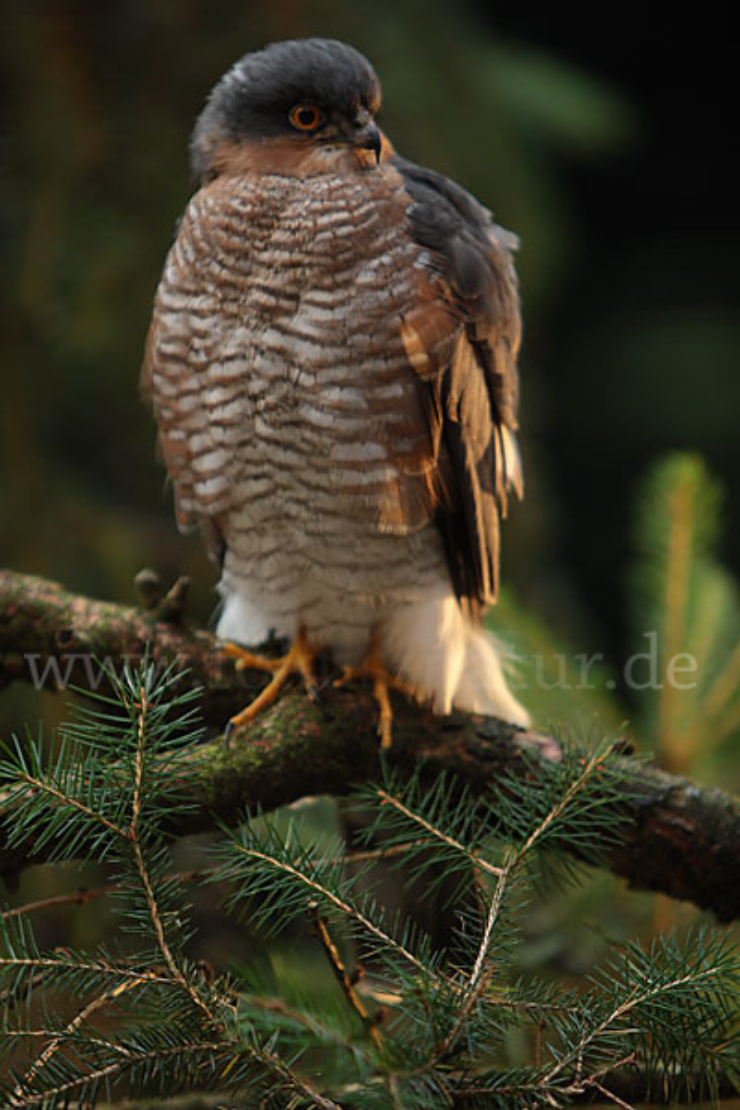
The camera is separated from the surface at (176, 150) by 68.3 cm.
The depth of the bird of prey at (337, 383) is 51.7 cm.
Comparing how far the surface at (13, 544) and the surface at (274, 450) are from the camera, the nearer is the surface at (274, 450).
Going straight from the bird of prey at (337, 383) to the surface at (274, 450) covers 3.1 cm.
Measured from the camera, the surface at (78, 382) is 74.0 cm away.
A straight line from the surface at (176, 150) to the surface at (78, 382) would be 11.8 cm long.
